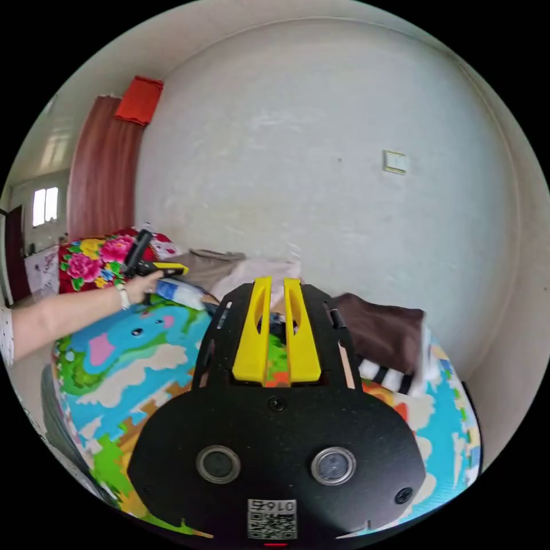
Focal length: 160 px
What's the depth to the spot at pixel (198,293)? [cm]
About 75.4 centimeters
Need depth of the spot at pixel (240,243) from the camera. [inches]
About 39.0 inches
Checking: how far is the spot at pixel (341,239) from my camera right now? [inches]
About 31.0 inches
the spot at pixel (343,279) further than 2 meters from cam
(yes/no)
No
